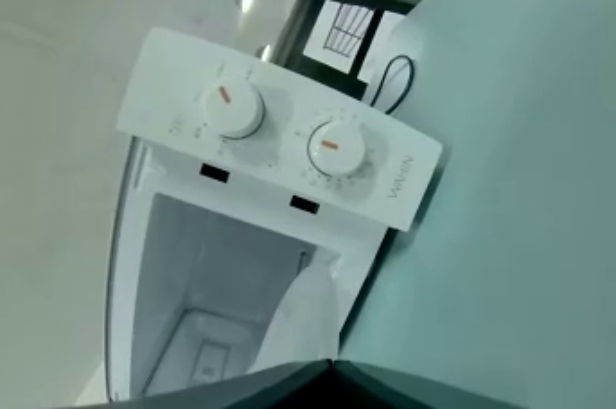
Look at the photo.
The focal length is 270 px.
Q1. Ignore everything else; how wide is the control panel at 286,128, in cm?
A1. about 8.5 cm

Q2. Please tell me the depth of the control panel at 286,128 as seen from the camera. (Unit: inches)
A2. about 7.7 in

